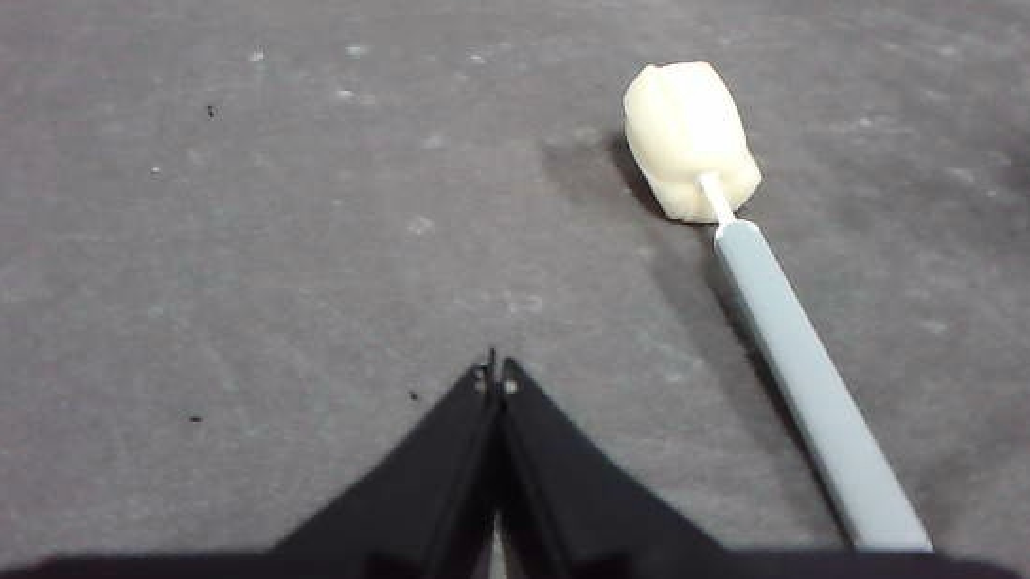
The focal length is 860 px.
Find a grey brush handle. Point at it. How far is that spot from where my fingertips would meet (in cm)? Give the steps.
Where the fingertips would meet: pixel (495, 386), depth ≈ 13.3 cm
Grey brush handle: pixel (879, 515), depth ≈ 24.8 cm
Forward = object depth - fingertip depth = 24.8 - 13.3 = 11.5 cm
Right of the fingertips ≈ 11.0 cm
Down from the fingertips ≈ 6.0 cm
Straight-line distance = √(forward² + right² + down²) = √(11.5² + 11.0² + 6.0²) = 17.0 cm
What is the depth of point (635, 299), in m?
0.351
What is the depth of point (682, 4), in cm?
67.6
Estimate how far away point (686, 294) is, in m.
0.357
